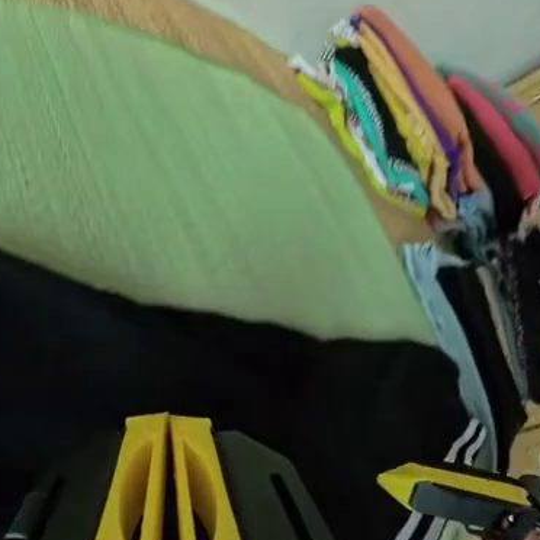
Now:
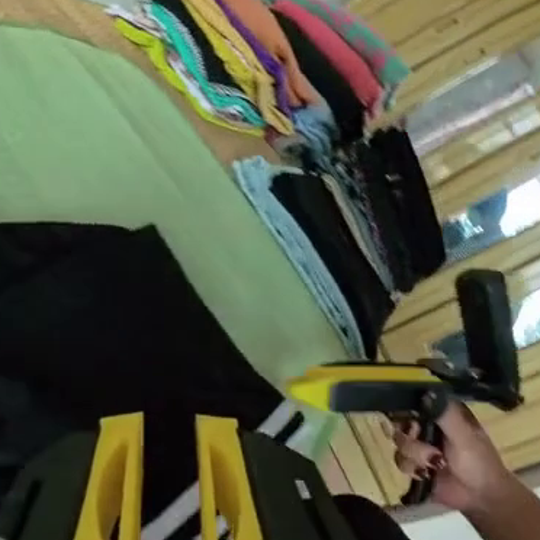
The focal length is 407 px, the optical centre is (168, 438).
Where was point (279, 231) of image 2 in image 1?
[438, 323]
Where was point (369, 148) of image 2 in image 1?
[524, 246]
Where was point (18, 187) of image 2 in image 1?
[220, 242]
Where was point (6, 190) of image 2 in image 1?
[209, 243]
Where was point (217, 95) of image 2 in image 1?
[393, 170]
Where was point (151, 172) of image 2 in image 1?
[335, 245]
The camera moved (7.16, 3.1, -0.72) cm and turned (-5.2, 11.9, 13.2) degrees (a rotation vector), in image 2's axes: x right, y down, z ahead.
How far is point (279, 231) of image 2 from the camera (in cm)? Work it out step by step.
In image 1: (438, 323)
Lens distortion: too large to triangulate
Estimated depth ≈ 63.6 cm
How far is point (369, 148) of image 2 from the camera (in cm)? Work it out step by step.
In image 1: (524, 246)
Lens distortion: too large to triangulate
Estimated depth ≈ 82.2 cm
